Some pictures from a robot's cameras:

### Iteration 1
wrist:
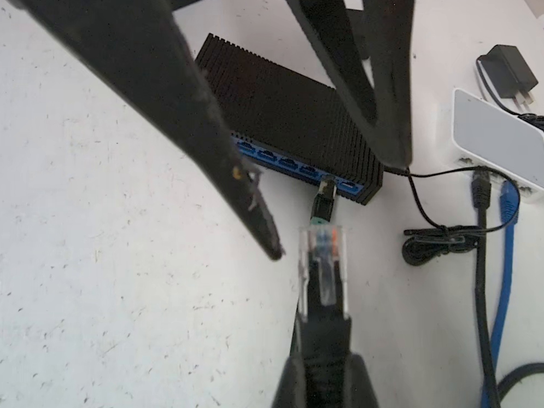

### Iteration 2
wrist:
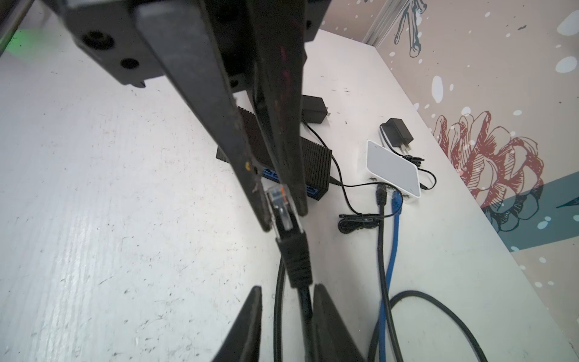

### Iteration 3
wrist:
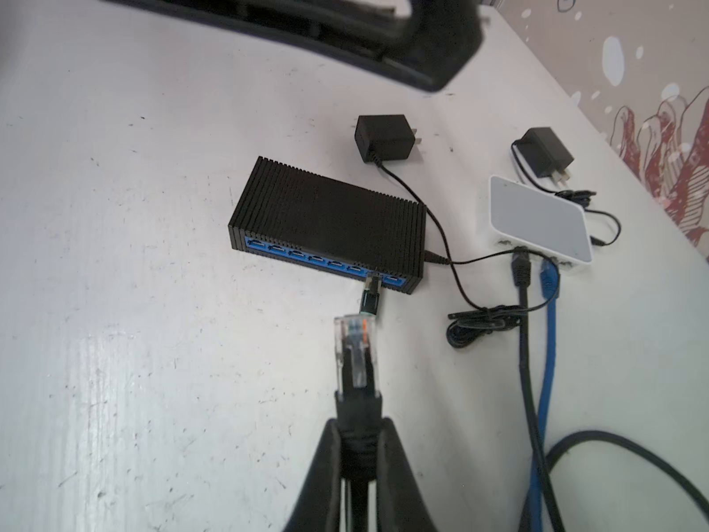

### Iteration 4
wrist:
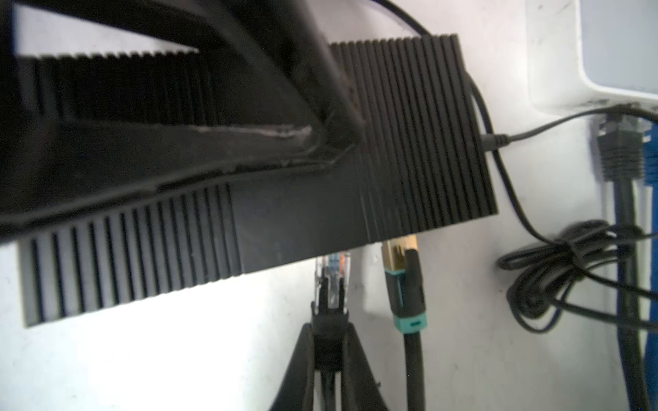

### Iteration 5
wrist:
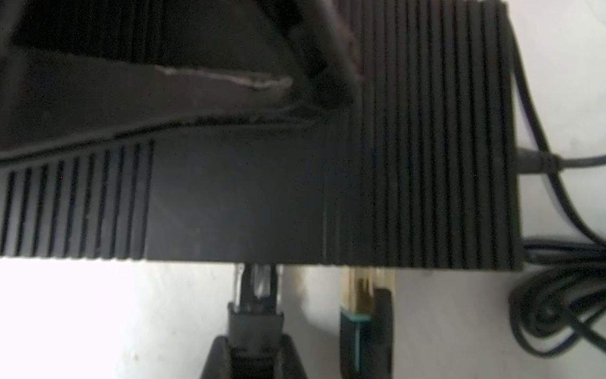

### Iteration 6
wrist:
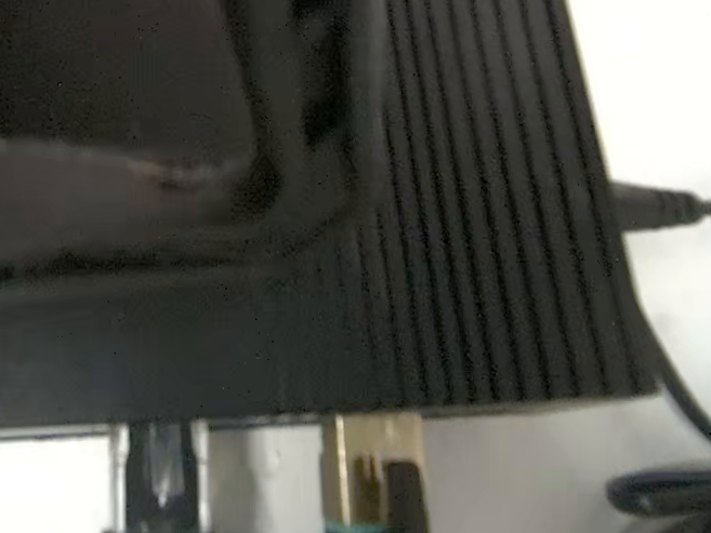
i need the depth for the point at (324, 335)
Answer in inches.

4

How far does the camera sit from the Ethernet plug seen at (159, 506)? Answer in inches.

3

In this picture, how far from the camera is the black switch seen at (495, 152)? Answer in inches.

4

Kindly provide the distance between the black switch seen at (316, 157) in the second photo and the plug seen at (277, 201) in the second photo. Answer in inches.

8

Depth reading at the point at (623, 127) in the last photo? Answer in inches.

7

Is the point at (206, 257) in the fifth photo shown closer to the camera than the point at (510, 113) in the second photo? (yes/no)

yes

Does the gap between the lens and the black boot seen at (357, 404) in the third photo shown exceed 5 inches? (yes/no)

no

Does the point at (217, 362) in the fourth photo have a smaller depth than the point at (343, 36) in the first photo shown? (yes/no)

yes

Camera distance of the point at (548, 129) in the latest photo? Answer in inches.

4

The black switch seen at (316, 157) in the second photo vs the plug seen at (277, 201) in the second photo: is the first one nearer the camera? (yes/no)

no

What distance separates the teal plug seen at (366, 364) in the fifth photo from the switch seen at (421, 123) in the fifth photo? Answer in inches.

2

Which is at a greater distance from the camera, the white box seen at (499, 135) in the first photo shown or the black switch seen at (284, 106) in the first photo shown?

white box

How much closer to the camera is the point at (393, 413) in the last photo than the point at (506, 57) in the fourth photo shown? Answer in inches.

1

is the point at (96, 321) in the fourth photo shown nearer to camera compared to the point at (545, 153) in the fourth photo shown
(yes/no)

yes

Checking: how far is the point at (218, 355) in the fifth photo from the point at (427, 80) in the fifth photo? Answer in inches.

3

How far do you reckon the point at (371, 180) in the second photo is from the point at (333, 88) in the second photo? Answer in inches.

8

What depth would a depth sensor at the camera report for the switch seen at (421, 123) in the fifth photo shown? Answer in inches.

4

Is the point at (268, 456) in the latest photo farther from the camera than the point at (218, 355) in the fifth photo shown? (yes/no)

yes

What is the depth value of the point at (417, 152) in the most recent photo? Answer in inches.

4

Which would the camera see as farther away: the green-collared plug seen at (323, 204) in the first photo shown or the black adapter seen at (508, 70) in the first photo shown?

black adapter

